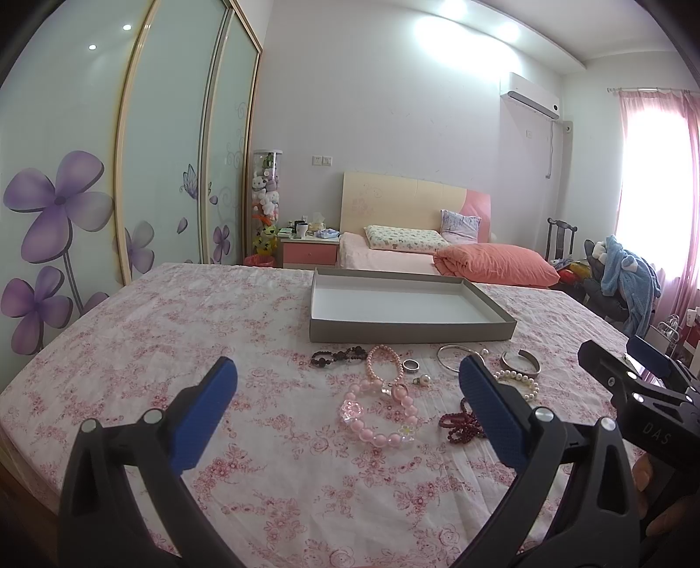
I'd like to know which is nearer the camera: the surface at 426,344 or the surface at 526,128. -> the surface at 426,344
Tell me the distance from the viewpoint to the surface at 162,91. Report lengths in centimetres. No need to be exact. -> approx. 74 cm
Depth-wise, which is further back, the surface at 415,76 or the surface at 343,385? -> the surface at 415,76
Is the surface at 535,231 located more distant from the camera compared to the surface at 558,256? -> yes
